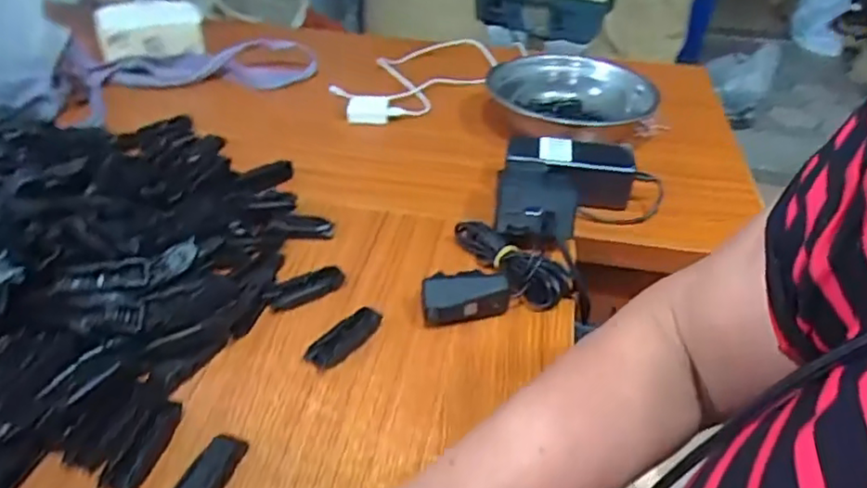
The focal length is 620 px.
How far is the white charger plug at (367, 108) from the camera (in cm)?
76.7
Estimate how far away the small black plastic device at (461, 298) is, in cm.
49.8
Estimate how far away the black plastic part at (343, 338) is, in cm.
47.6
